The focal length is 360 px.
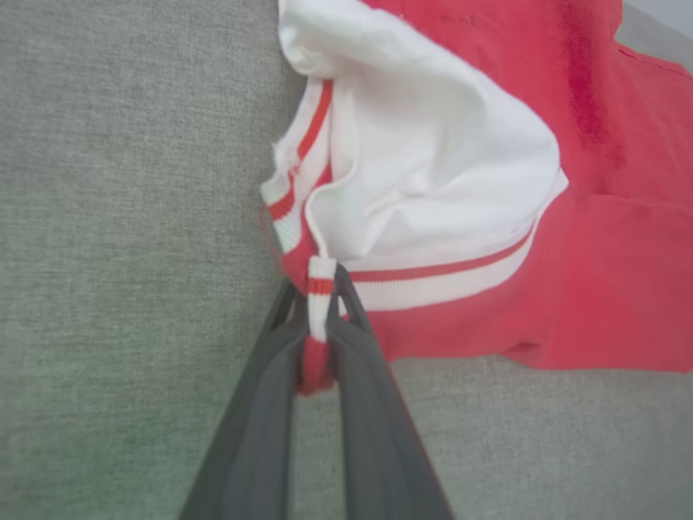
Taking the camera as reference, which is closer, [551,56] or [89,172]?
[89,172]

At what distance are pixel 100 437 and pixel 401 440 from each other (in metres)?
0.090

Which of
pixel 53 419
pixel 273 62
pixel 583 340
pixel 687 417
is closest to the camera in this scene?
pixel 53 419

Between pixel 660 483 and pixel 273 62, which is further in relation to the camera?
pixel 660 483

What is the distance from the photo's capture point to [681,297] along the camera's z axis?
0.670 feet

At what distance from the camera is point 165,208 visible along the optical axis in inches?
4.58

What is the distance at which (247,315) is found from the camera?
11.9 centimetres

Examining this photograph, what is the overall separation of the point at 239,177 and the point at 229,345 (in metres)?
0.060

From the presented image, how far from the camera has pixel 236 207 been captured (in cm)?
12.5

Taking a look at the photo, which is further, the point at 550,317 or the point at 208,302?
the point at 550,317

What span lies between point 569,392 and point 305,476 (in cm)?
12.8

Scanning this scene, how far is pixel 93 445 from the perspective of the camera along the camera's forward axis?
0.097m

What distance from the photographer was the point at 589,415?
0.559 feet

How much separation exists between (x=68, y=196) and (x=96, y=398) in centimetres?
6.2

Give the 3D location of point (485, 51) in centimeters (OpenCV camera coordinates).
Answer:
(7.2, -10.8, 18.0)

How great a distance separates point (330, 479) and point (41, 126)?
151 millimetres

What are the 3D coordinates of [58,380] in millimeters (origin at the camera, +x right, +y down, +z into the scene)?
(-82, 34, 97)

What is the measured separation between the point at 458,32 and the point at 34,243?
202 millimetres

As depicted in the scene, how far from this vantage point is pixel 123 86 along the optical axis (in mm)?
120

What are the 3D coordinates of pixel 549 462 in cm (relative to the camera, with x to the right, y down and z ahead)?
(9.0, 8.9, 15.8)

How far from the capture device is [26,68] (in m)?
0.110

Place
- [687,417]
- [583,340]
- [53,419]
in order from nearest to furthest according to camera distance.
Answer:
[53,419] → [583,340] → [687,417]

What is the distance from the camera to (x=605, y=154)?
0.667ft
